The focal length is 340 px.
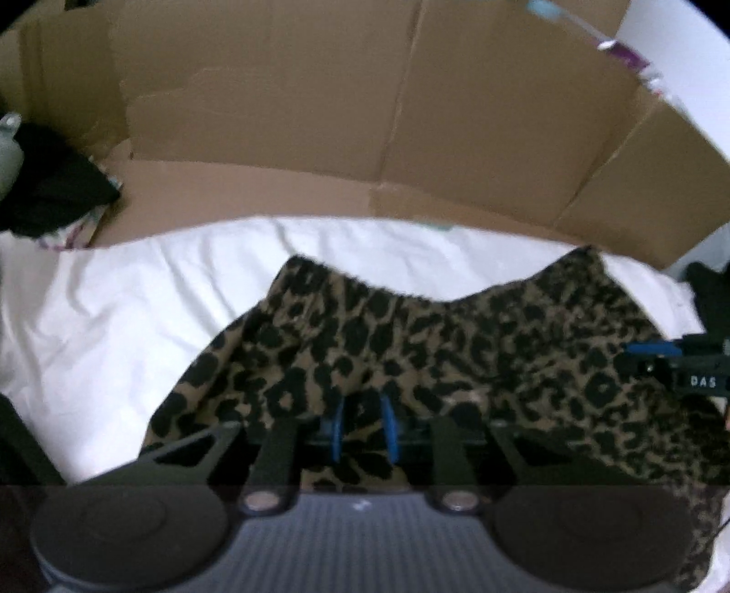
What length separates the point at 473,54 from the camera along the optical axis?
20.3cm

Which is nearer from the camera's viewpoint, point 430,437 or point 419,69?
point 430,437

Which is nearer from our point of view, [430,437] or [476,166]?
[430,437]

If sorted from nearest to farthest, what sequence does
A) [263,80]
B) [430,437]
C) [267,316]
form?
1. [430,437]
2. [267,316]
3. [263,80]

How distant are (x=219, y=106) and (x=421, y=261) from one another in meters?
0.241

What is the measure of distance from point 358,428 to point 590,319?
208 millimetres

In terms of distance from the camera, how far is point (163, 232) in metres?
0.252

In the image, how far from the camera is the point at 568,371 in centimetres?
20.3

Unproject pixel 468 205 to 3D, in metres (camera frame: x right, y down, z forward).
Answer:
(0.108, -0.112, 0.330)

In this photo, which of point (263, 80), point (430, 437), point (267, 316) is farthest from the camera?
point (263, 80)

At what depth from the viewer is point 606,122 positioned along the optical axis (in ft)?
0.709

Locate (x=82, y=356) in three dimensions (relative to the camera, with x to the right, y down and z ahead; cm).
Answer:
(-17.8, 2.7, 16.0)

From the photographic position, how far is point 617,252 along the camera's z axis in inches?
13.20

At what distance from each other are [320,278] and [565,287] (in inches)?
7.74

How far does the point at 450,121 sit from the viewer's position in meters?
0.258

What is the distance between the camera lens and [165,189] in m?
0.282

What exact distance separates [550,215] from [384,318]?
24.9cm

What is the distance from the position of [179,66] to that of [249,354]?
27.9 cm

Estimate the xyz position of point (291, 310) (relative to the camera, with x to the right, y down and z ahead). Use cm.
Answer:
(-4.0, -0.2, 18.3)

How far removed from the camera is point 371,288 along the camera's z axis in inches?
7.84

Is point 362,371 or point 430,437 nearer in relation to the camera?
point 430,437

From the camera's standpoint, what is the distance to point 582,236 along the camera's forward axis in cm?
33.0

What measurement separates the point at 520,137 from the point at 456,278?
0.151 m
